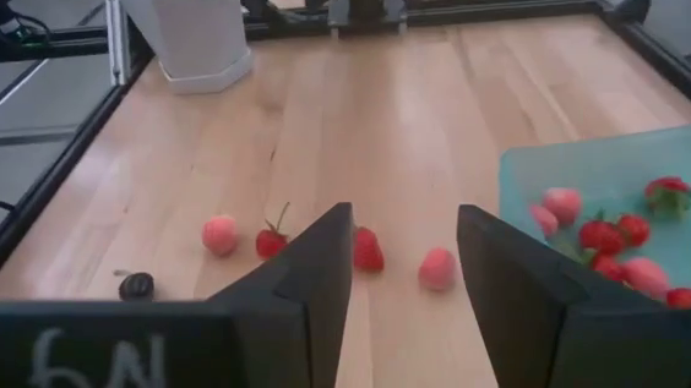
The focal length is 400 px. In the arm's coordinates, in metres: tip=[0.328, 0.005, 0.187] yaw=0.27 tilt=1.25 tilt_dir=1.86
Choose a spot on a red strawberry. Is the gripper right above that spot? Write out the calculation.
Red strawberry: pixel (369, 257)
Where the gripper would land: below the picture
Offset right in the picture ≈ -0.021 m
Offset up in the picture ≈ 0.125 m
Picture right, in the arm's axes = (cos(yaw), sin(yaw)) = (cos(0.27), sin(0.27)) = (0.964, 0.267)
Picture up, in the arm's axes = (-sin(yaw), cos(yaw)) = (-0.267, 0.964)
Move = offset right × picture right + offset up × picture up = -0.021 × (0.964, 0.267) + 0.125 × (-0.267, 0.964) = (-0.054, 0.115) m
Target = tip + move = (0.328, 0.005) + (-0.054, 0.115) = (0.274, 0.120) m
Length of the move = √((-0.054)² + 0.115²) = 0.127 m
Lined up (within 0.02 m)? 0.127 ≥ 0.02, so no
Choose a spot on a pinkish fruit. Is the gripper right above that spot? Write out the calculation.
Pinkish fruit: pixel (561, 202)
Where the gripper would land: below the picture
Offset right in the picture ≈ 0.139 m
Offset up in the picture ≈ 0.162 m
Picture right, in the arm's axes = (cos(yaw), sin(yaw)) = (cos(0.27), sin(0.27)) = (0.964, 0.267)
Picture up, in the arm's axes = (-sin(yaw), cos(yaw)) = (-0.267, 0.964)
Move = offset right × picture right + offset up × picture up = 0.139 × (0.964, 0.267) + 0.162 × (-0.267, 0.964) = (0.091, 0.193) m
Target = tip + move = (0.328, 0.005) + (0.091, 0.193) = (0.419, 0.198) m
Length of the move = √(0.091² + 0.193²) = 0.213 m
Lined up (within 0.02 m)? 0.213 ≥ 0.02, so no
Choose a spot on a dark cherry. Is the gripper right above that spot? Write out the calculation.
Dark cherry: pixel (137, 288)
Where the gripper would land: below the picture
Offset right in the picture ≈ -0.202 m
Offset up in the picture ≈ 0.105 m
Picture right, in the arm's axes = (cos(yaw), sin(yaw)) = (cos(0.27), sin(0.27)) = (0.964, 0.267)
Picture up, in the arm's axes = (-sin(yaw), cos(yaw)) = (-0.267, 0.964)
Move = offset right × picture right + offset up × picture up = -0.202 × (0.964, 0.267) + 0.105 × (-0.267, 0.964) = (-0.223, 0.047) m
Target = tip + move = (0.328, 0.005) + (-0.223, 0.047) = (0.105, 0.052) m
Length of the move = √((-0.223)² + 0.047²) = 0.228 m
Lined up (within 0.02 m)? 0.228 ≥ 0.02, so no
